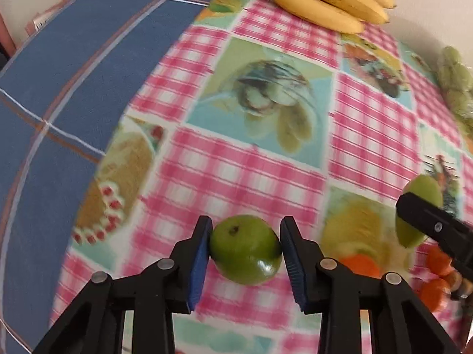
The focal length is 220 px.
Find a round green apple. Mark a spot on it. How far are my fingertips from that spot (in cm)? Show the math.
Where the fingertips would meet: pixel (243, 223), depth ~ 13.1 cm
Round green apple: pixel (244, 246), depth ~ 9.4 cm
Forward = object depth - fingertip depth = 9.4 - 13.1 = -3.7 cm
Right of the fingertips ~ 0.0 cm
Down from the fingertips ~ 0.1 cm
Distance = sqrt(forward**2 + right**2 + down**2) = sqrt((-3.7)**2 + 0.0**2 + 0.1**2) = 3.7 cm
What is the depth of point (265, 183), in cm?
16.3
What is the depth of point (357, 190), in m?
0.173
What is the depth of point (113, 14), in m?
0.211
